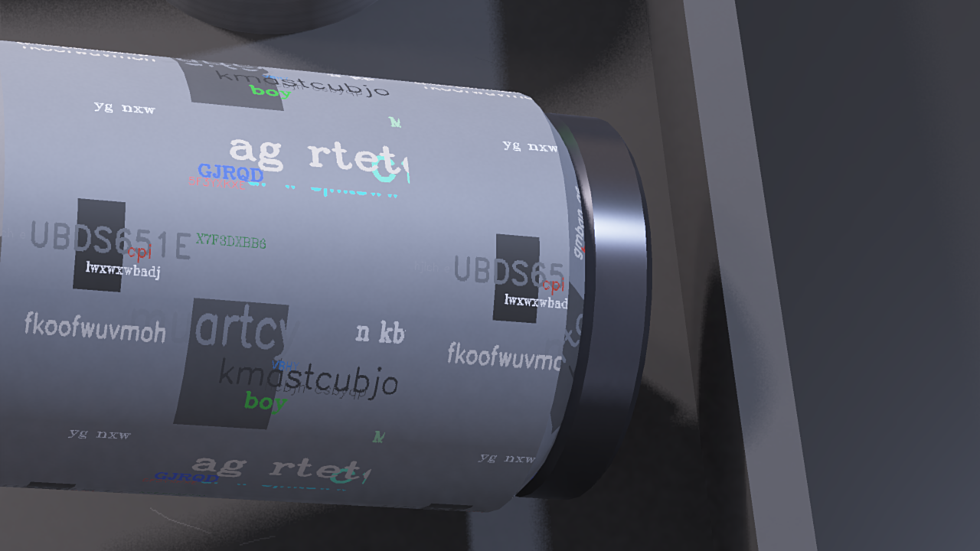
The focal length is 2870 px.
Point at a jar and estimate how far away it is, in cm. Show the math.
Position in the image: (310, 285)
Edges: (308, 502), (331, 73)
Apparent size = sqrt((331 - 308)**2 + (502 - 73)**2) = 430 px
Real size ~ 8.8 cm
Depth = focal length * real size / apparent size = 2870 * 8.8 / 430 = 58.7 cm
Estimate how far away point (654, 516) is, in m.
0.665
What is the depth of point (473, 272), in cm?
56.6
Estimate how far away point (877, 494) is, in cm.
67.1
